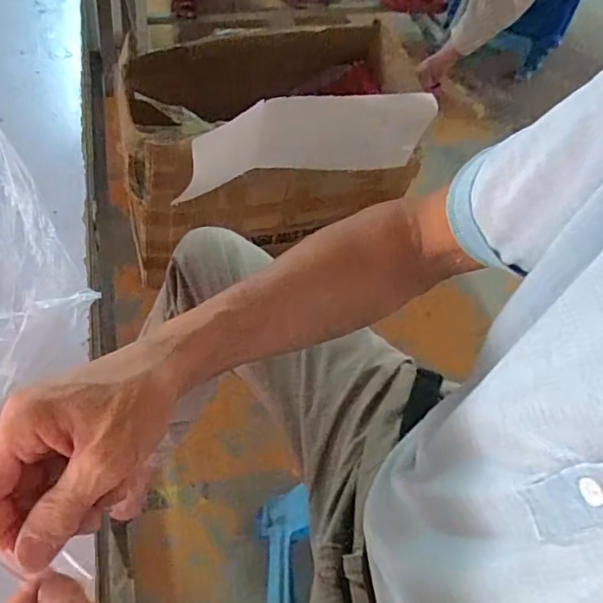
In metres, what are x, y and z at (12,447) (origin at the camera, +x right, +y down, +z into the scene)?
(-0.142, 0.071, 0.244)

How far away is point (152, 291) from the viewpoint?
131.4 centimetres

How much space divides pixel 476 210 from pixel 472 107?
214.4cm

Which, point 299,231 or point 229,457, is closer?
point 229,457

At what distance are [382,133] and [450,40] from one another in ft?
3.967

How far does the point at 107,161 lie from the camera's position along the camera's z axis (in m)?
1.280

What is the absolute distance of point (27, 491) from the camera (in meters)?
0.262

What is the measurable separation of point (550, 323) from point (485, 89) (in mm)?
2250

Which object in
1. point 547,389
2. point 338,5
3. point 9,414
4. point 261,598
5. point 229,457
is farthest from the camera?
point 338,5

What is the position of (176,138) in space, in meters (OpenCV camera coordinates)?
(-0.226, -0.292, 0.910)

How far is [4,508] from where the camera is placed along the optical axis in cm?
24.8

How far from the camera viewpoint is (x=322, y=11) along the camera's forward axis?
2154 mm

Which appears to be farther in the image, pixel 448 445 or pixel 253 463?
pixel 253 463

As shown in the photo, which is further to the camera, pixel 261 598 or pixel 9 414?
pixel 261 598

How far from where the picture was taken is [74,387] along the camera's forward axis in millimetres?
261

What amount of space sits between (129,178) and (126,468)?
33.03 inches

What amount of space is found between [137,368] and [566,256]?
0.235m

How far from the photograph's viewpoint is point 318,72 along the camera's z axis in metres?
1.383

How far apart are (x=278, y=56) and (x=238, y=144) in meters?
0.482

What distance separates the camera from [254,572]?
40.90 inches

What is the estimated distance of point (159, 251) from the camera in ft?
3.882

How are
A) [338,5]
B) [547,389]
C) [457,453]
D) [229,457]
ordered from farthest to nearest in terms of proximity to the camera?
1. [338,5]
2. [229,457]
3. [457,453]
4. [547,389]

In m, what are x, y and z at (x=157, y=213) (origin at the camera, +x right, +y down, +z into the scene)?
(-0.304, -0.186, 1.066)
